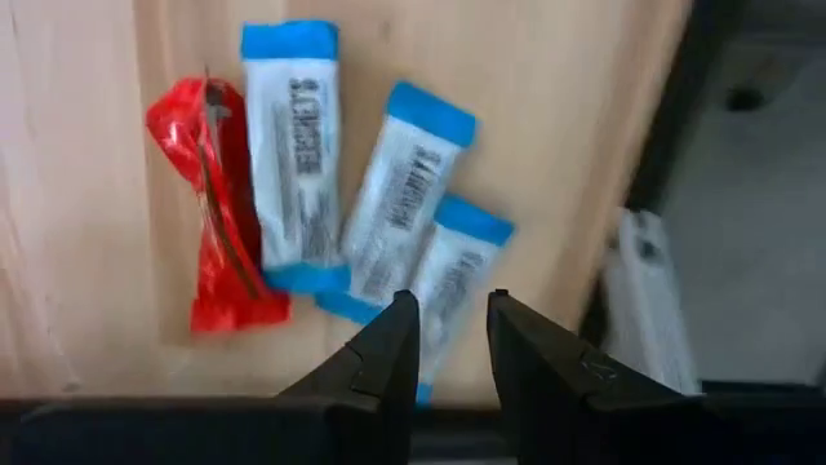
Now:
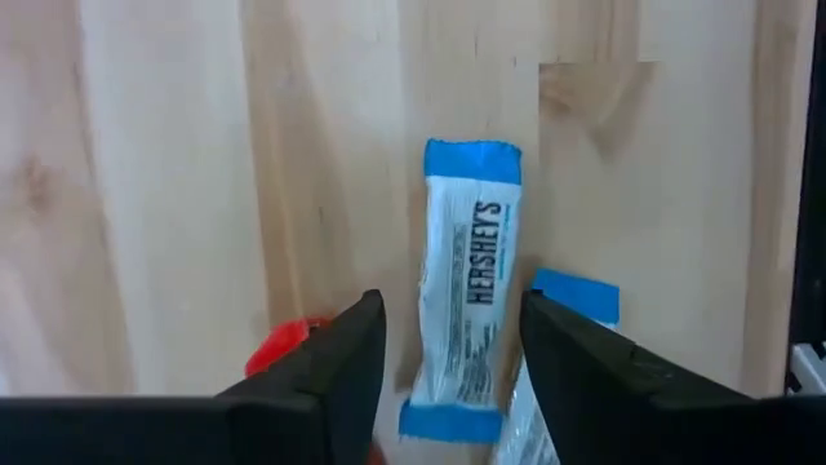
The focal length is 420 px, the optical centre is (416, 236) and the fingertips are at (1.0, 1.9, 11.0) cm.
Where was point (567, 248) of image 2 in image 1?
[430, 69]
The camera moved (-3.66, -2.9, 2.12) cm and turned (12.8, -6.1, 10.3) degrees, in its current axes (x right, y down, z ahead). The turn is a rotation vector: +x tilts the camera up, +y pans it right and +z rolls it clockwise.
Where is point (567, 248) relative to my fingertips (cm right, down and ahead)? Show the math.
Match in image 1: (430, 69)
Lens distortion: small
Without the rotation = (430, 69) rotated by (-12.8, 6.1, -10.3) degrees = (452, 166)
Parallax in x = 452 - 567 = -115 px
Pixels from centre = 452 - 416 = 36 px
Depth = (focal length * move right - pixels from centre * move ahead) / parallax = (420 * (-3.66) - 36 * 2.12) / (-115) = (-1537.2 - 76.32) / (-115) = -1613.52 / (-115) = 14.0 cm
Right of the camera = (x - centre x) * depth / focal length = (567 - 416) * 14.0 / 420 = 5.0 cm
Down from the camera = (y - centre y) * depth / focal length = (248 - 236) * 14.0 / 420 = 0.4 cm
From the fingertips = (right, down, depth) - fingertips = (5.0, 0.4, 14.0) - (1.0, 1.9, 11.0) = (4.0, -1.5, 3.0) cm
Is that point where the fingertips would close? no
